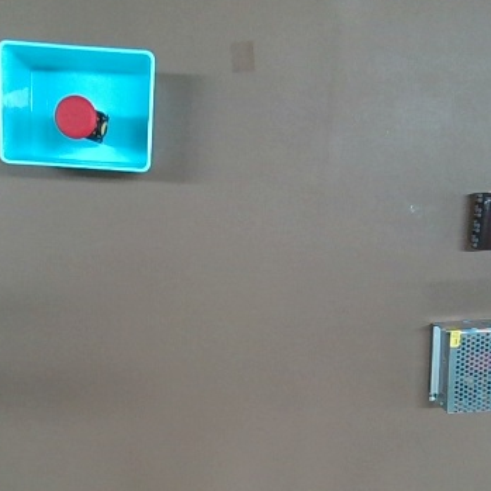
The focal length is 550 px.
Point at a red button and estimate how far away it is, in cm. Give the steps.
Position in the image: (75, 117)
Opposite edges: (81, 96), (81, 139)
Size in the image = 139 - 96 = 43 px
Real size: about 3.8 cm
Depth = focal length * real size / size in the image = 550 * 3.8 / 43 = 48.6 cm
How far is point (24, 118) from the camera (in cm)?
55.5
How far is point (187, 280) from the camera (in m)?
0.614
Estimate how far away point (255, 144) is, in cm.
58.1
